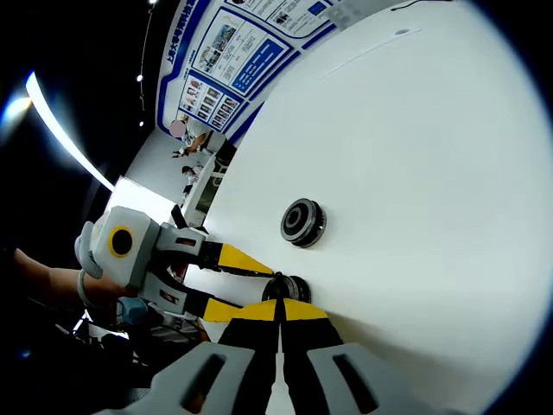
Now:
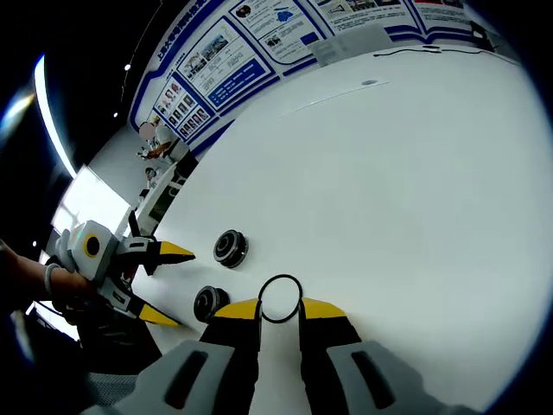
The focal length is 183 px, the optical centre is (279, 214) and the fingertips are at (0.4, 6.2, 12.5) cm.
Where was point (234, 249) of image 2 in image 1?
[310, 222]
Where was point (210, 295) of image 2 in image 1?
[283, 285]
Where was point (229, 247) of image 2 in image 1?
[303, 221]
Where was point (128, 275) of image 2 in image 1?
[177, 272]
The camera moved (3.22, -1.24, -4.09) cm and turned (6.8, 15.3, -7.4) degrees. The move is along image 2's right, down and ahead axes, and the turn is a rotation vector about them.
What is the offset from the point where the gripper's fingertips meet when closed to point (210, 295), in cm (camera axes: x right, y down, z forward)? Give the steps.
In image 1: (283, 285)
Lens distortion: too large to triangulate
Estimated depth ≈ 16.3 cm
Right of the camera ≈ -7.0 cm
Down from the camera ≈ 8.2 cm
Offset = (right, down, depth) − fingertips = (-7.0, 8.2, 16.3) − (0.4, 6.2, 12.5) = (-7.4, 2.0, 3.8) cm
Between the fingers? no
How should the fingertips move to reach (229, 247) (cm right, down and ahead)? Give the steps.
In image 1: (303, 221)
Lens distortion: too large to triangulate
Estimated depth ≈ 19.3 cm
Right of the camera ≈ -5.5 cm
Down from the camera ≈ 3.7 cm
Offset = (right, down, depth) − fingertips = (-5.5, 3.7, 19.3) − (0.4, 6.2, 12.5) = (-5.9, -2.5, 6.8) cm
Between the fingers? no
